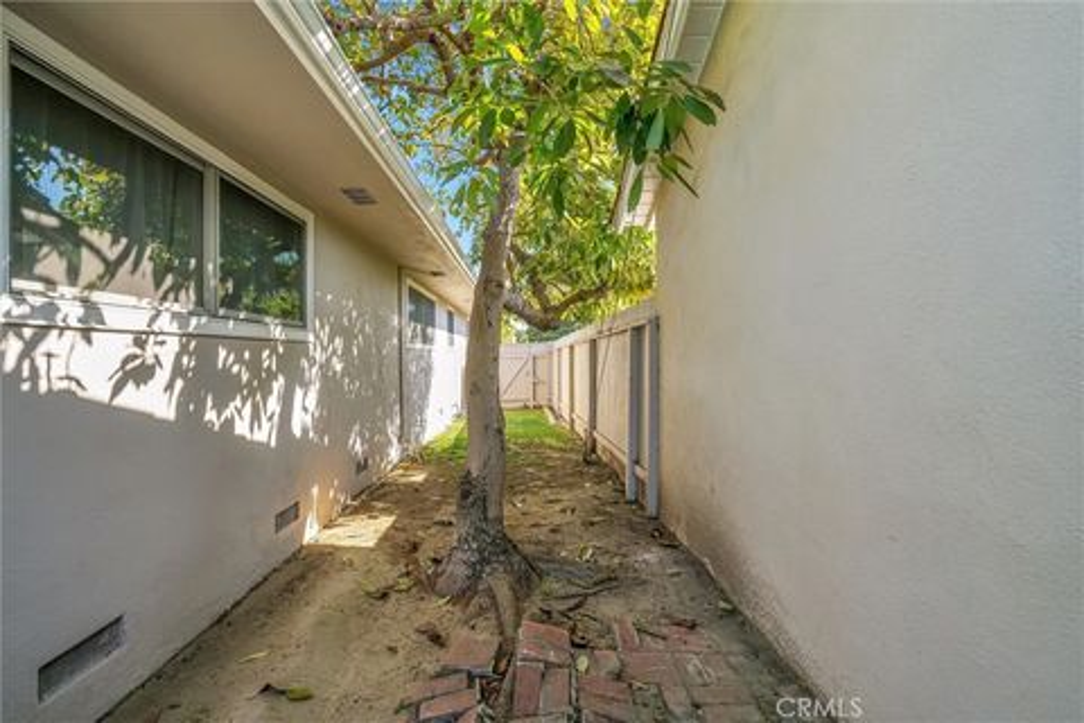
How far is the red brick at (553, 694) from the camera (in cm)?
216.4
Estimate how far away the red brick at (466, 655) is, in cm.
251.4
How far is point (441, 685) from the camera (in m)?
2.297
